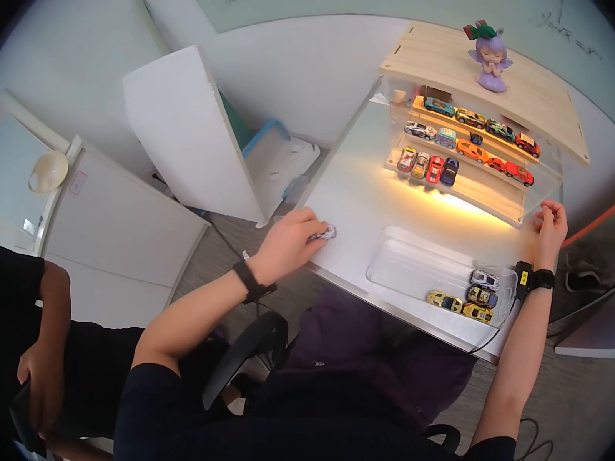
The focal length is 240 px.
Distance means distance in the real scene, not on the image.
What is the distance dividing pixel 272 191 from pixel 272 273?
105.7 cm

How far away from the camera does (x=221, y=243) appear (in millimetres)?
1411

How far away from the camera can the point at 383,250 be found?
1.388ft

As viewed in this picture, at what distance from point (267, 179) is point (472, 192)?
1.157m

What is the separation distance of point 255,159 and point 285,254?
1.139m

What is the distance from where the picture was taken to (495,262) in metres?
0.356

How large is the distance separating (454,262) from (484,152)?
0.232 metres

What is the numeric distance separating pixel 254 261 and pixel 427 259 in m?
0.303

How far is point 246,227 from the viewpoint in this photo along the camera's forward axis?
4.715ft

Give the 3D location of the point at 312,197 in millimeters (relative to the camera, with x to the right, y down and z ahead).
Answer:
(13, -88, 635)

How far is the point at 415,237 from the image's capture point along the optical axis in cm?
40.8

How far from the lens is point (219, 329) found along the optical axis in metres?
1.089

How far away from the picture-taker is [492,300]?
0.311 metres

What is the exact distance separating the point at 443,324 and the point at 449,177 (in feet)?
0.922

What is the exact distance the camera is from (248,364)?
3.556ft

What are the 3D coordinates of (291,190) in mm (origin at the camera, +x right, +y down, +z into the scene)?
(-93, -240, 1399)

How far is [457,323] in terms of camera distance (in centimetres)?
33.9

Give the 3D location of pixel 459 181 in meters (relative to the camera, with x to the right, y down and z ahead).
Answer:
(0.306, -0.100, 0.399)
